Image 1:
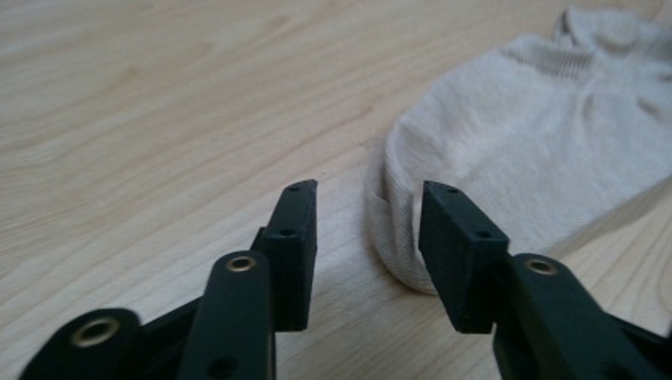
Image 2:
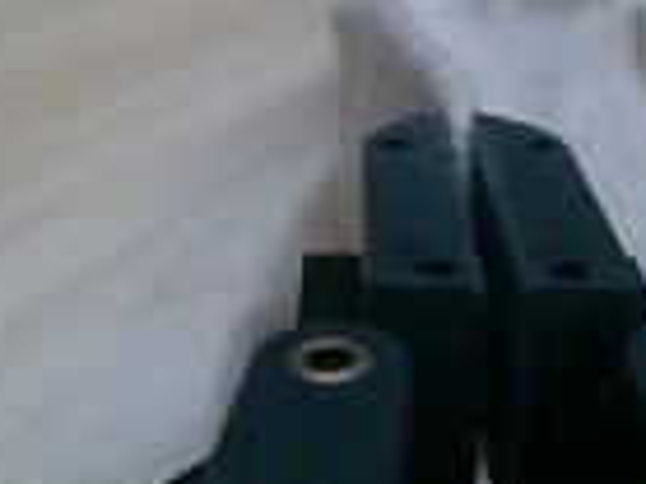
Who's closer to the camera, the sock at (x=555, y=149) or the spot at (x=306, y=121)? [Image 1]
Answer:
sock at (x=555, y=149)
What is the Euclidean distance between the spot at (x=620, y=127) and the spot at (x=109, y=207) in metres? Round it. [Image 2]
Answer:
0.09
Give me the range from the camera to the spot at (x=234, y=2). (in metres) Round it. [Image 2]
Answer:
0.23
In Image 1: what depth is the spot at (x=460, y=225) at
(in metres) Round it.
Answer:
0.07
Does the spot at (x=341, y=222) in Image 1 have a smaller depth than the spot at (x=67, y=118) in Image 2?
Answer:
Yes
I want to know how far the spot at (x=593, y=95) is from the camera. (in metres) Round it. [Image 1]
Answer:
0.16
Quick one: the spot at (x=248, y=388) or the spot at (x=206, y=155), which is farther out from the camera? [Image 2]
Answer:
spot at (x=206, y=155)
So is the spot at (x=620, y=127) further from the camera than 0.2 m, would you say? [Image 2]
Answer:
No
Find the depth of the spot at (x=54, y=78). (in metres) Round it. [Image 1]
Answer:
0.19
